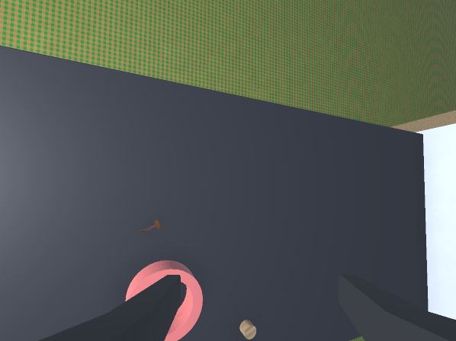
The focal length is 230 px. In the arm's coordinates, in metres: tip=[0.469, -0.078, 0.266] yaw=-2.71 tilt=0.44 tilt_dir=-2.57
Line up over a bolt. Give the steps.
Bolt: at (152, 227)
Going straight down, the gripper lands at: (179, 226)
Error right in the picture ≈ -0.044 m
Error up in the picture ≈ 0.003 m
Picture right, in the arm's axes = (cos(yaw), sin(yaw)) = (cos(-2.71), sin(-2.71)) = (-0.908, -0.418)
Picture up, in the arm's axes = (-sin(yaw), cos(yaw)) = (0.418, -0.908)
Move = error right * picture right + error up * picture up = -0.044 * (-0.908, -0.418) + 0.003 * (0.418, -0.908) = (0.041, 0.016) m
Target = tip + move = (0.469, -0.078) + (0.041, 0.016) = (0.510, -0.062) m
Distance to move = sqrt(0.041^2 + 0.016^2) = 0.044 m
Lined up before the move (within 0.02 m)? 0.044 >= 0.02, so no
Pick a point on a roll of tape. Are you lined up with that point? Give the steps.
Roll of tape: at (187, 305)
Going straight down, the gripper lands at: (179, 226)
Error right in the picture ≈ 0.009 m
Error up in the picture ≈ -0.120 m
Picture right, in the arm's axes = (cos(yaw), sin(yaw)) = (cos(-2.71), sin(-2.71)) = (-0.908, -0.418)
Picture up, in the arm's axes = (-sin(yaw), cos(yaw)) = (0.418, -0.908)
Move = error right * picture right + error up * picture up = 0.009 * (-0.908, -0.418) + (-0.120) * (0.418, -0.908) = (-0.058, 0.105) m
Target = tip + move = (0.469, -0.078) + (-0.058, 0.105) = (0.411, 0.027) m
Distance to move = sqrt((-0.058)^2 + 0.105^2) = 0.120 m
Lined up (within 0.02 m)? 0.120 >= 0.02, so no
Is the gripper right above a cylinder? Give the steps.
Cylinder: at (248, 329)
Going straight down, the gripper lands at: (179, 226)
Error right in the picture ≈ 0.116 m
Error up in the picture ≈ -0.186 m
Picture right, in the arm's axes = (cos(yaw), sin(yaw)) = (cos(-2.71), sin(-2.71)) = (-0.908, -0.418)
Picture up, in the arm's axes = (-sin(yaw), cos(yaw)) = (0.418, -0.908)
Move = error right * picture right + error up * picture up = 0.116 * (-0.908, -0.418) + (-0.186) * (0.418, -0.908) = (-0.183, 0.120) m
Target = tip + move = (0.469, -0.078) + (-0.183, 0.120) = (0.286, 0.042) m
Distance to move = sqrt((-0.183)^2 + 0.120^2) = 0.219 m
Lined up (within 0.02 m)? 0.219 >= 0.02, so no
